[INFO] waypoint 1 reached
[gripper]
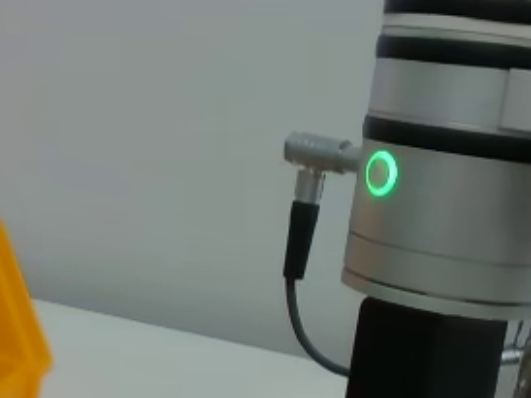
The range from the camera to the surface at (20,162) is 87.7 centimeters.
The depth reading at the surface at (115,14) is 85.2 centimeters.
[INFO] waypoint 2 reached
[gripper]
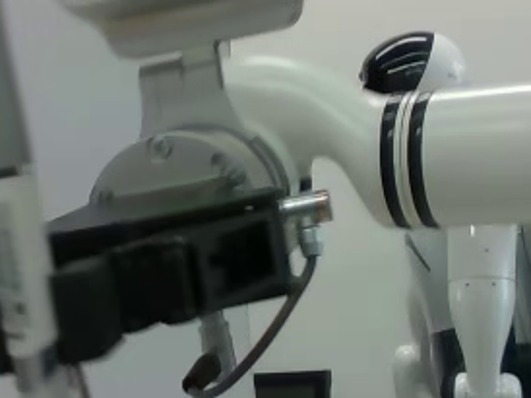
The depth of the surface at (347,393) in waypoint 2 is 274.3 centimeters.
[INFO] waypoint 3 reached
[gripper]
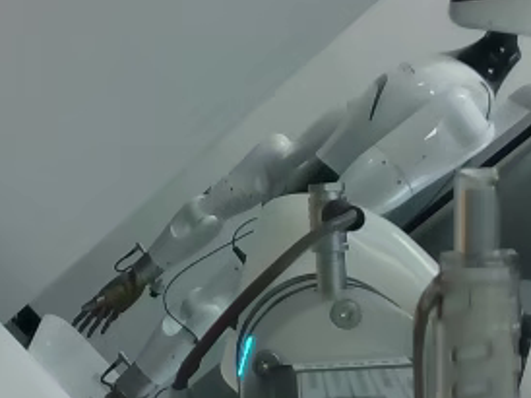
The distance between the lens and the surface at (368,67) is 267.2 centimeters.
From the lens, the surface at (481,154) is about 211.6 centimeters away.
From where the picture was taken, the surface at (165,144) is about 80.5 centimeters away.
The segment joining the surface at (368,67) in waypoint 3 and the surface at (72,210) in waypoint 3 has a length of 191.5 centimeters.
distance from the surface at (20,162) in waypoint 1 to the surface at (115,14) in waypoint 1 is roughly 13.2 centimeters
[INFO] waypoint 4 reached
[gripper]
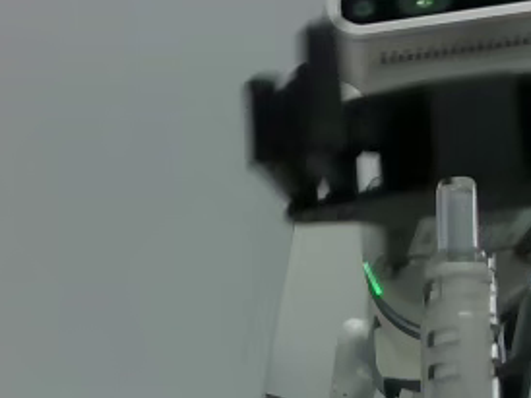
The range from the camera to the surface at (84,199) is 77.3 centimeters.
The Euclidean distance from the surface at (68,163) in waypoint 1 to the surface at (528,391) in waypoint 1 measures 179.5 centimeters.
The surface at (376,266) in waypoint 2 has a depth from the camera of 273.6 centimeters.
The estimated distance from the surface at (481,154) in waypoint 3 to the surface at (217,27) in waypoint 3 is 139.1 centimeters.
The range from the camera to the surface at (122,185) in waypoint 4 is 77.4 centimeters.
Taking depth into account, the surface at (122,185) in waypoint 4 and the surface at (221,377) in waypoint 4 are 14.4 centimeters apart.
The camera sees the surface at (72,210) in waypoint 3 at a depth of 81.5 centimeters.
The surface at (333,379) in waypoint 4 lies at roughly 239.8 centimeters from the camera.
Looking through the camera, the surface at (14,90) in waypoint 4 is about 77.0 centimeters away.
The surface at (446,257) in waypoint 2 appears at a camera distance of 204.5 centimeters.
